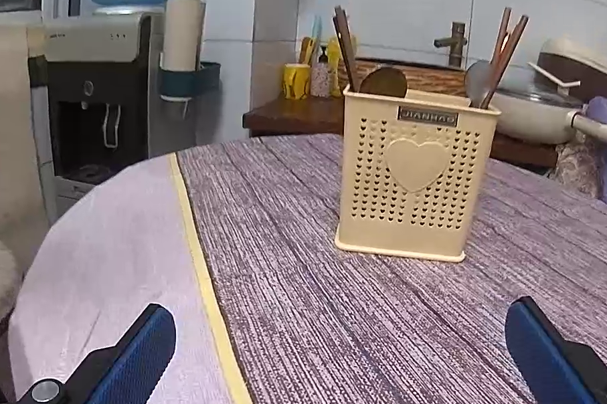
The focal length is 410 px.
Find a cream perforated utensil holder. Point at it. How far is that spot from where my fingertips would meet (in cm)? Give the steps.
Where the fingertips would meet: at (338, 292), depth ≈ 13.1 cm
Cream perforated utensil holder: at (413, 155), depth ≈ 35.7 cm
Forward = object depth - fingertip depth = 35.7 - 13.1 = 22.6 cm
Right of the fingertips ≈ 6.6 cm
Down from the fingertips ≈ -6.2 cm
Total distance = √(forward² + right² + down²) = √(22.6² + 6.6² + (-6.2)²) = 24.3 cm
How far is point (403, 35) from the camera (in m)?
1.290
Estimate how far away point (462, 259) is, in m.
0.394
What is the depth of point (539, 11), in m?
1.180
